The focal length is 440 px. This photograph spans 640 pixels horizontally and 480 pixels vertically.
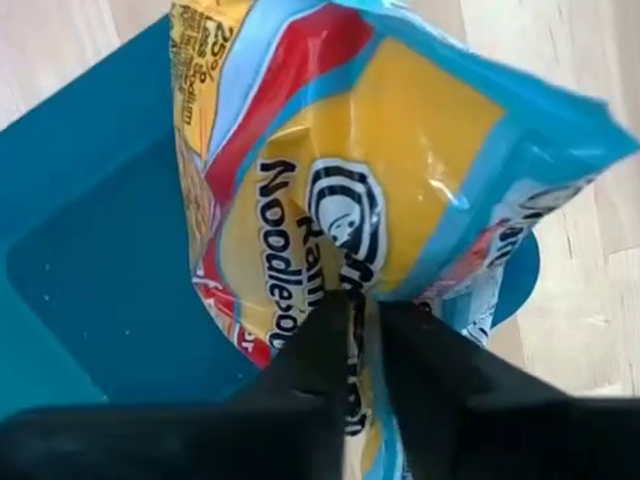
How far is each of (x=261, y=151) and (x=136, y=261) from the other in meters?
0.120

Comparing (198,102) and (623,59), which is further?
(623,59)

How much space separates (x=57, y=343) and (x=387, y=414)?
0.523ft

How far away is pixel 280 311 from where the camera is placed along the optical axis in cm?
10.8

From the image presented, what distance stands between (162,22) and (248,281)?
0.413 ft

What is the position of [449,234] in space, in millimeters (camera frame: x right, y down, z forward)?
(23, -1, 78)

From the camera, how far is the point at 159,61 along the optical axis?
17.8 centimetres

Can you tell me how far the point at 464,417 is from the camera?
60 mm

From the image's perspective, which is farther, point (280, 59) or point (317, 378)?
point (280, 59)

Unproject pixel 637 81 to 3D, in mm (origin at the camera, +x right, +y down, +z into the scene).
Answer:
(144, -72, 193)

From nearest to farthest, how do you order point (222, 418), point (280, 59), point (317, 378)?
point (222, 418), point (317, 378), point (280, 59)

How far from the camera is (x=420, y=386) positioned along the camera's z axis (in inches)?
3.00

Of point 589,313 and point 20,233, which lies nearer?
point 20,233

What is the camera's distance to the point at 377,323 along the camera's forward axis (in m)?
0.095

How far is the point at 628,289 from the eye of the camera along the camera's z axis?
208 millimetres

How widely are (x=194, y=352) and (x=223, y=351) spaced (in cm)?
1.3

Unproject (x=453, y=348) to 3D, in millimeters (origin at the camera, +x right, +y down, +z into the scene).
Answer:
(23, 19, 74)

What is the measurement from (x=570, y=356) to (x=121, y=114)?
233mm

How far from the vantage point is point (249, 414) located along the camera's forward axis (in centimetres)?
3.6

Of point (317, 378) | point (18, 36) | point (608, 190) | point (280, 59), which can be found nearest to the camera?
point (317, 378)

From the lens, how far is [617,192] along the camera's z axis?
0.200 metres

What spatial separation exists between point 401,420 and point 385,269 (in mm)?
31

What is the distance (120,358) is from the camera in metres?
0.193
